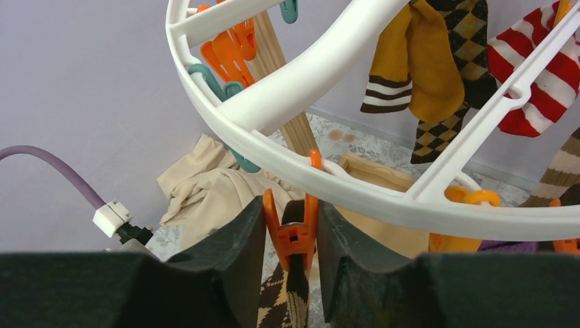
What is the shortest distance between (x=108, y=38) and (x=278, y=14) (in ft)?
1.188

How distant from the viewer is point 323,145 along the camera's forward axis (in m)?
0.771

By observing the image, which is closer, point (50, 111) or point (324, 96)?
point (50, 111)

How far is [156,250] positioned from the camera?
732 millimetres

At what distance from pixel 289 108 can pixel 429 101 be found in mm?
323

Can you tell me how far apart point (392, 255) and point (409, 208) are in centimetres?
3.3

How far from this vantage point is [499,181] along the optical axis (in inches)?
22.50

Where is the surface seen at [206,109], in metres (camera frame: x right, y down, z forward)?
(-0.037, -0.025, 0.128)

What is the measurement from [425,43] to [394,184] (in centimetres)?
32.7

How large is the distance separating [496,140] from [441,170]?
1.757 feet

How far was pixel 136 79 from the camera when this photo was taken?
2.144 ft

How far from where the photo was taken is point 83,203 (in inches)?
26.38

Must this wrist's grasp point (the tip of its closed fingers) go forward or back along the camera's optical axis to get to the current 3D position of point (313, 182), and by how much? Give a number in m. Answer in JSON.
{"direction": "back", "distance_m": 0.039}

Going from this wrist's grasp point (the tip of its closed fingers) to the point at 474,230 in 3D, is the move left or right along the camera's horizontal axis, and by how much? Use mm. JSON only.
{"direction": "right", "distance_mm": 64}

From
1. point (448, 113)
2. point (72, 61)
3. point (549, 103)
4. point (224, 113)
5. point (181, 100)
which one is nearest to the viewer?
point (224, 113)

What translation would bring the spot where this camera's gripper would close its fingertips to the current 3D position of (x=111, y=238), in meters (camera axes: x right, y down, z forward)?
(-0.130, 0.033, 0.061)

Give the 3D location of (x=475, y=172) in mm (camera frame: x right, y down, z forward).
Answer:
(372, 10, 599)

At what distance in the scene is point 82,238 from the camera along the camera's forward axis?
0.697m

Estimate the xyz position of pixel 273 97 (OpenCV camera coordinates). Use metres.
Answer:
(-0.009, -0.032, 0.135)

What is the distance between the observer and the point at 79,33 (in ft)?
1.812

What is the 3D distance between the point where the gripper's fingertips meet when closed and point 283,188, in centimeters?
49.3

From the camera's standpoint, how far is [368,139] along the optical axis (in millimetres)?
736

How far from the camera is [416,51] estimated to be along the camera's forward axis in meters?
0.357

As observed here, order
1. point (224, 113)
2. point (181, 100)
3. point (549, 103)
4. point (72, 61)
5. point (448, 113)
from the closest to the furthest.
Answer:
point (224, 113) < point (549, 103) < point (448, 113) < point (72, 61) < point (181, 100)

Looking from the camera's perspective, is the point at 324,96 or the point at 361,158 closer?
the point at 361,158

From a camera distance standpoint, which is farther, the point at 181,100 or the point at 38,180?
the point at 181,100

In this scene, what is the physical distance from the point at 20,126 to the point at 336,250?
0.697 metres
